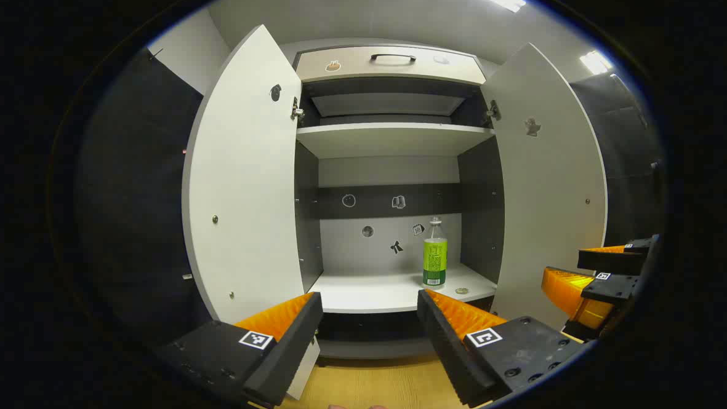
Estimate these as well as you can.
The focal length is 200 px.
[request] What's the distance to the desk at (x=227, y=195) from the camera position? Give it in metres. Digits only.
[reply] not visible
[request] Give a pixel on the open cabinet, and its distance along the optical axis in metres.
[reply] (x=387, y=69), 0.376 m
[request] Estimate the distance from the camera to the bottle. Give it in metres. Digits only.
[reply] 0.452
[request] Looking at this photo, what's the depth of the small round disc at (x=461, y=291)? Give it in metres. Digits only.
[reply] 0.414
